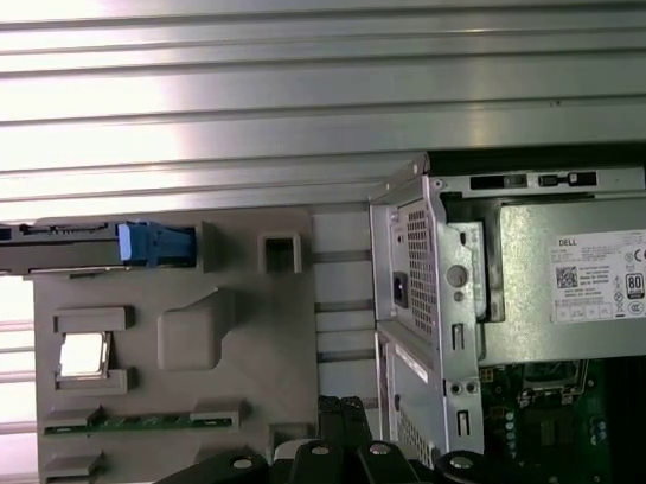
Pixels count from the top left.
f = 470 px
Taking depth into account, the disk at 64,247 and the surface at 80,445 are 21.8 centimetres apart.
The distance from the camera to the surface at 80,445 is 35.7 centimetres.
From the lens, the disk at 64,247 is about 21.6 centimetres away.
